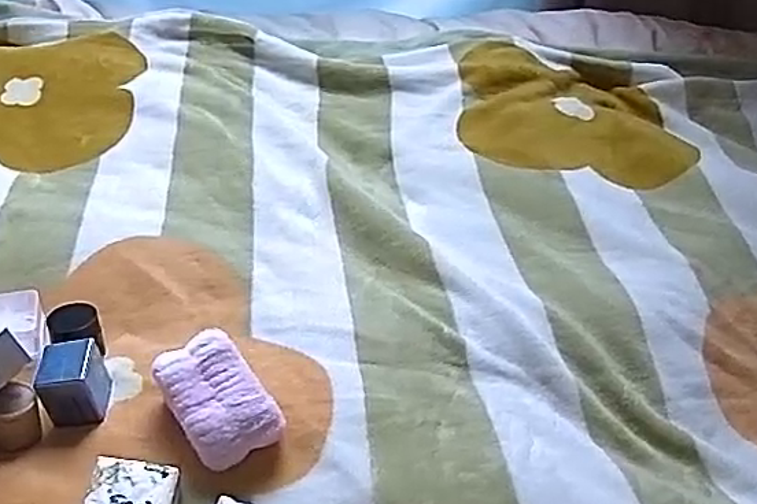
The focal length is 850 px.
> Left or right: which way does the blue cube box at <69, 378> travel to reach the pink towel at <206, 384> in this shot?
Right
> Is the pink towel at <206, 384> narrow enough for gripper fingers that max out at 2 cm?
Nope
